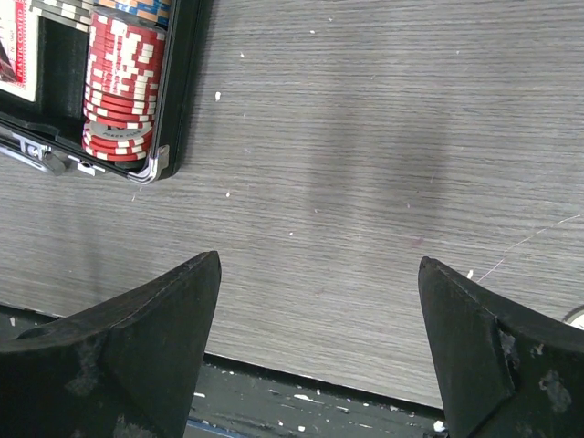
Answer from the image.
**Question:** Checking: how far is the spot at 486,89 from my camera right now? No need to be exact.
**Answer:** 19 centimeters

**Question:** How far back from the lens is the spot at 116,413? No need to be exact.
**Answer:** 8 centimeters

**Question:** how much further is the spot at 490,248 than the spot at 547,26 from the cam
No need to be exact.
**Answer:** 4 centimeters

